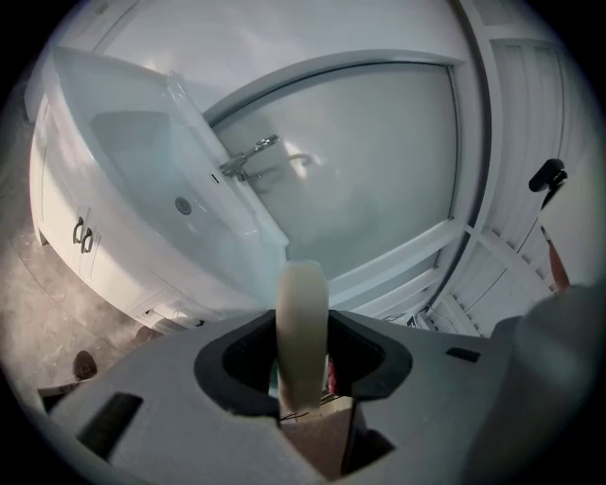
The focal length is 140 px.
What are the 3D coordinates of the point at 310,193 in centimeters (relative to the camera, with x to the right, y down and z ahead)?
(3.8, -29.0, 83.5)

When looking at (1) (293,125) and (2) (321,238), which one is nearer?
(1) (293,125)

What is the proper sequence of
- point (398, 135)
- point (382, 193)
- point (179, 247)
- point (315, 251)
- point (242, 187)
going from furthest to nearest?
point (315, 251)
point (382, 193)
point (398, 135)
point (242, 187)
point (179, 247)

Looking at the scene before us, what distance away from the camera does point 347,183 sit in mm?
836

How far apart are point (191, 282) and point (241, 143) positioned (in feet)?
2.212

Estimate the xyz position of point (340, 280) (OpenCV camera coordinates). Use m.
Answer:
(0.371, 0.397, 1.395)

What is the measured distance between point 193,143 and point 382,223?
49.98 inches

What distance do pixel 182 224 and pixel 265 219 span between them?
0.383 metres

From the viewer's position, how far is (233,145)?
0.592 metres

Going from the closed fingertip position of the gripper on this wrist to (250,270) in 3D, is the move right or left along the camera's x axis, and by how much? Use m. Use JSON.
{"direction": "left", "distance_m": 0.194}

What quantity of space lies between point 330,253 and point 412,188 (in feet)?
2.793

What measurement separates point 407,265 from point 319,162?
52.09 inches

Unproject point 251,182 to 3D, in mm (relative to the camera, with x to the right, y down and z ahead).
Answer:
(-286, -325, 724)

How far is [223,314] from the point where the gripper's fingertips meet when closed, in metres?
0.378

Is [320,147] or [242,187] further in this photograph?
[320,147]

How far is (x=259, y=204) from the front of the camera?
65.7 cm

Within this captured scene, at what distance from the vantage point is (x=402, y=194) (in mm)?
954

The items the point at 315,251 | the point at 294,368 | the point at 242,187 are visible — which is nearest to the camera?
the point at 294,368

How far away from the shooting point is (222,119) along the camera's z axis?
505 millimetres

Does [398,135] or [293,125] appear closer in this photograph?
[293,125]

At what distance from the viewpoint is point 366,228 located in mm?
1094

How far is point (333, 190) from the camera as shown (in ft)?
2.793

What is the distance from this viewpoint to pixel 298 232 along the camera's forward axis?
988 millimetres

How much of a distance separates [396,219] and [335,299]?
0.951 metres

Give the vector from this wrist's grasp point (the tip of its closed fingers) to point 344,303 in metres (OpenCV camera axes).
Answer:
(0.547, 0.800, 1.727)

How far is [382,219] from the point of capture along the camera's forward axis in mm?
1063

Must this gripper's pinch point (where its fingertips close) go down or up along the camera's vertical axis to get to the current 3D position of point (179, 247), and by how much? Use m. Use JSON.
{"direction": "up", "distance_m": 0.043}
